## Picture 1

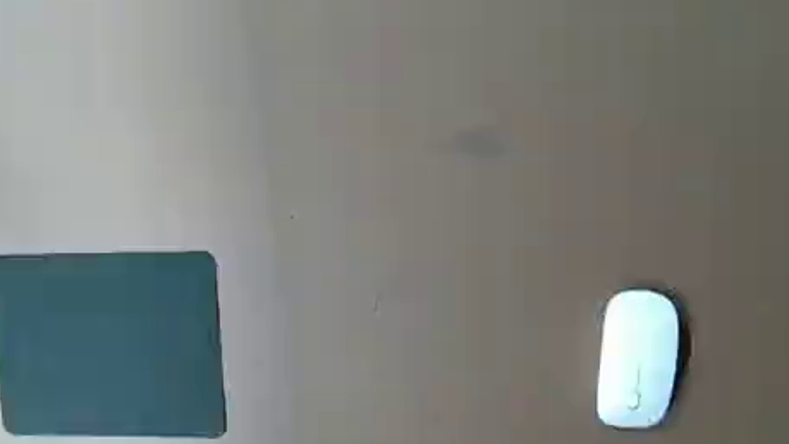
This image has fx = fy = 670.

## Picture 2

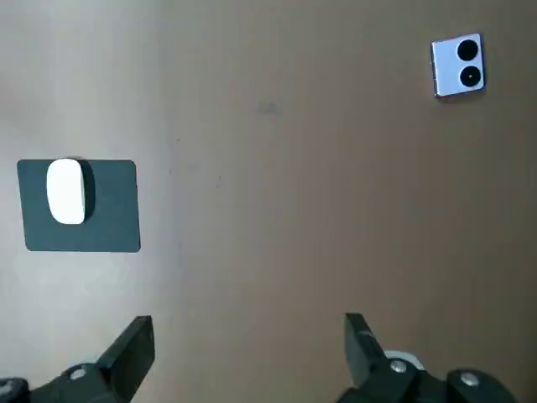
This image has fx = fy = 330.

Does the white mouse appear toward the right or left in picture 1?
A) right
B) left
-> A
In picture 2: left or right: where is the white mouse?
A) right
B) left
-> B
